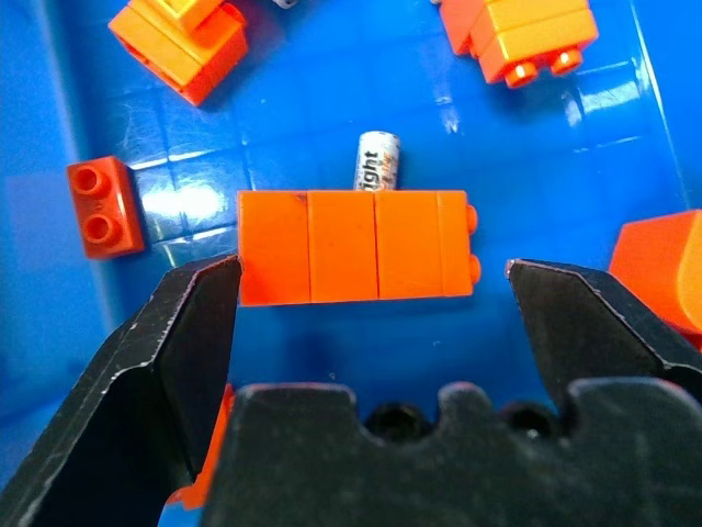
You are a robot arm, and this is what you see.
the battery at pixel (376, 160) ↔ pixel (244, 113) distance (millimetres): 48
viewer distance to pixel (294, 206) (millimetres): 116
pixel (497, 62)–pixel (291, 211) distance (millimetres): 74
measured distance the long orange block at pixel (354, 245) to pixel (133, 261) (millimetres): 70
